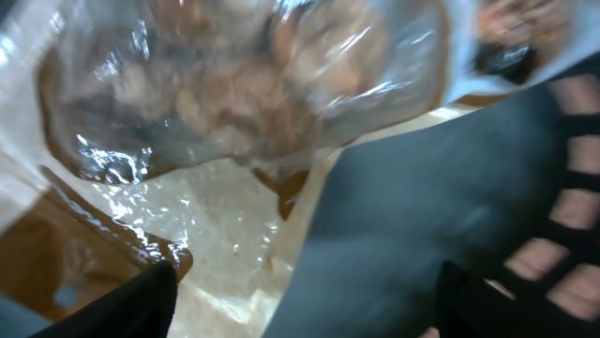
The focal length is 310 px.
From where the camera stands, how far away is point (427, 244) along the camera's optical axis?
0.16m

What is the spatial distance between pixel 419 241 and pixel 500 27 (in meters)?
0.11

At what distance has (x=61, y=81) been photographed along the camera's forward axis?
0.10 m

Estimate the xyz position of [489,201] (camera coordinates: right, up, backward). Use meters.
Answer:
(0.099, -0.016, -0.158)

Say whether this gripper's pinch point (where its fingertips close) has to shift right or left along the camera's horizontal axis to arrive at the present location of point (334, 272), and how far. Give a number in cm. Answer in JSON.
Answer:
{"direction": "right", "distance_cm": 1.9}

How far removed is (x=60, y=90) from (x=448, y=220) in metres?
0.18

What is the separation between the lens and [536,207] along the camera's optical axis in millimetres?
147

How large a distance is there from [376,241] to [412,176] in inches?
1.54

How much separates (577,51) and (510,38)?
0.02 metres

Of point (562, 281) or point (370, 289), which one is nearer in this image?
point (562, 281)

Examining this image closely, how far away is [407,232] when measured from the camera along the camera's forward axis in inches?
6.35

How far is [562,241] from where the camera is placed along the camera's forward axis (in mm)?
137

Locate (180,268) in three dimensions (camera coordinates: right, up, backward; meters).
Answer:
(-0.052, -0.043, -0.132)

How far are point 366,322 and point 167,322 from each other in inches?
4.75

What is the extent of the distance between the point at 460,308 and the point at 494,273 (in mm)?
110

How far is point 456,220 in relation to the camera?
0.16m

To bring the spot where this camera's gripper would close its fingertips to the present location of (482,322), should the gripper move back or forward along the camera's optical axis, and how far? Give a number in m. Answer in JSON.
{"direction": "back", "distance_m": 0.032}

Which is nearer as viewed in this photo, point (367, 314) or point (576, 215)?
point (576, 215)

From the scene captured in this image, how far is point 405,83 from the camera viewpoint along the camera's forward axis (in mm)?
96

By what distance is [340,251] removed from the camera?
161 mm

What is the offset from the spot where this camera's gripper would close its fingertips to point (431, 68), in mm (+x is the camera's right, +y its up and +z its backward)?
(41, 65, 2)

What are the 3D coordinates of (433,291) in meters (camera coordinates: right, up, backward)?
(0.038, -0.034, -0.086)

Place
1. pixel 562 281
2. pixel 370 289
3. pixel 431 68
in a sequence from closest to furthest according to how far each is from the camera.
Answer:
pixel 431 68
pixel 562 281
pixel 370 289

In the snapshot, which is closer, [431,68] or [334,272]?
[431,68]

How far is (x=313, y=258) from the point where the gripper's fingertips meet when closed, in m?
0.07

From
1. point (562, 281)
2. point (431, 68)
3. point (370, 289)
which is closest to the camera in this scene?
point (431, 68)

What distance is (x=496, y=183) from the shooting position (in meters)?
0.15
